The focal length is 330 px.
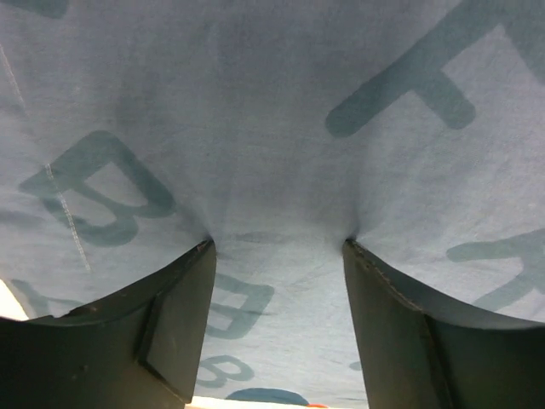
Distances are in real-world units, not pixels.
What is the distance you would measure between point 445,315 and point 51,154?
12.7cm

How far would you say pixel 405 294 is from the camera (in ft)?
0.281

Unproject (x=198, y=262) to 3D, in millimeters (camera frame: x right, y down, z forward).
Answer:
(-28, 20, 120)

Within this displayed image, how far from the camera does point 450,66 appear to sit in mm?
86

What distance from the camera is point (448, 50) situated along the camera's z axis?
0.273 feet

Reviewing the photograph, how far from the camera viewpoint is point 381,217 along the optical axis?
0.408ft

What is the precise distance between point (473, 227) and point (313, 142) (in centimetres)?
7.2

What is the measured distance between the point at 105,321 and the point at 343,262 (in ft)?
0.364

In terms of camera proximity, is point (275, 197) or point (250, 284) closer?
point (275, 197)

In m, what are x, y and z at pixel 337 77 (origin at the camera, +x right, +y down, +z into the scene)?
(0.017, -0.035, 0.090)

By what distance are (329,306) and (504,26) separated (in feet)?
0.434

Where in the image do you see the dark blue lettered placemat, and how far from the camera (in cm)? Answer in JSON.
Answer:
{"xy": [281, 111], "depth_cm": 9.8}

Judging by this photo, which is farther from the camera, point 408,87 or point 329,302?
point 329,302

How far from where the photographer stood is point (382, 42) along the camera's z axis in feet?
0.274

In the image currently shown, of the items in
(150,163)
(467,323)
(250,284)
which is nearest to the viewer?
(467,323)

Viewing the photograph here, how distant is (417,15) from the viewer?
0.262ft

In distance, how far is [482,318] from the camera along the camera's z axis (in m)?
0.065

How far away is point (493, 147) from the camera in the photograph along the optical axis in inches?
3.99
